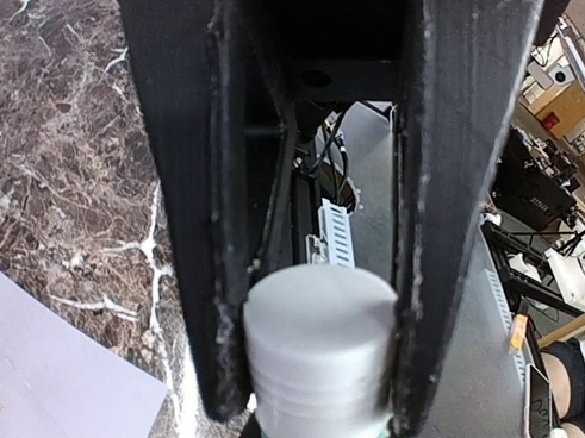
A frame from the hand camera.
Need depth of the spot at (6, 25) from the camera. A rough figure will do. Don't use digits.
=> Fifteen inches
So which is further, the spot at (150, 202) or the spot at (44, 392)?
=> The spot at (150, 202)
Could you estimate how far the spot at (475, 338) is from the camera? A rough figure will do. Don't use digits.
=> Twenty-one inches
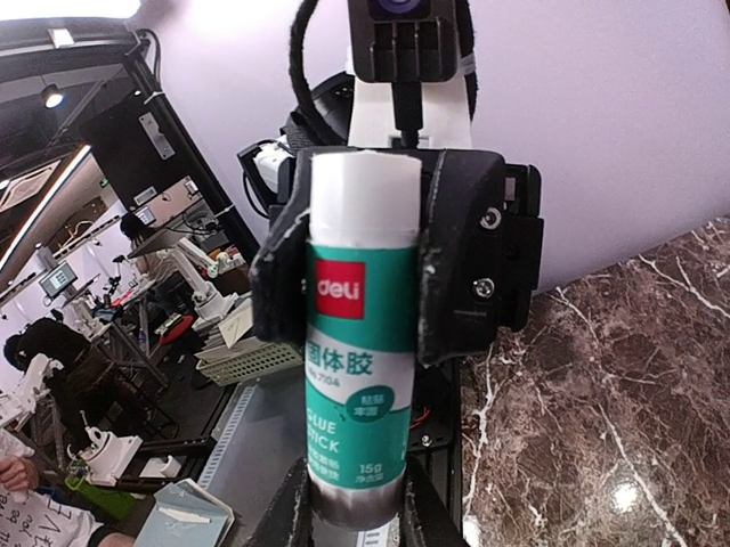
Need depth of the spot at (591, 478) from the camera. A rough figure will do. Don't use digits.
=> Thirteen inches
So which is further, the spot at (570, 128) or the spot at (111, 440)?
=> The spot at (111, 440)
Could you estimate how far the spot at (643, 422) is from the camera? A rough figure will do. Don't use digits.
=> Thirteen inches
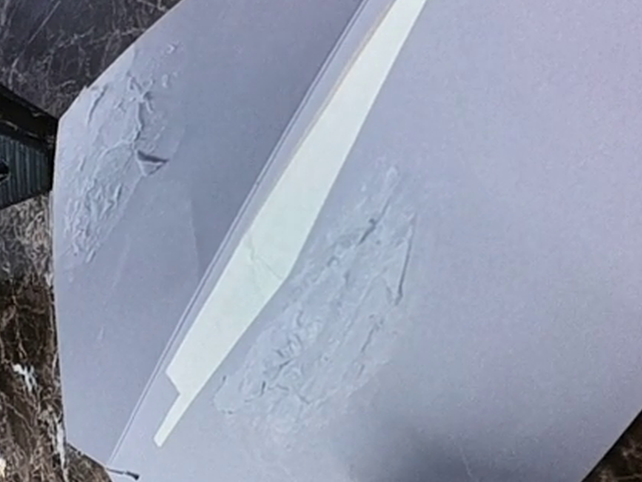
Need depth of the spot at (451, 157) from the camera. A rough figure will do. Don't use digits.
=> Four inches
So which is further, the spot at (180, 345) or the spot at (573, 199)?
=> The spot at (180, 345)
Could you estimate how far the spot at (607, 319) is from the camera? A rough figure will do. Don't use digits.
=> Four inches
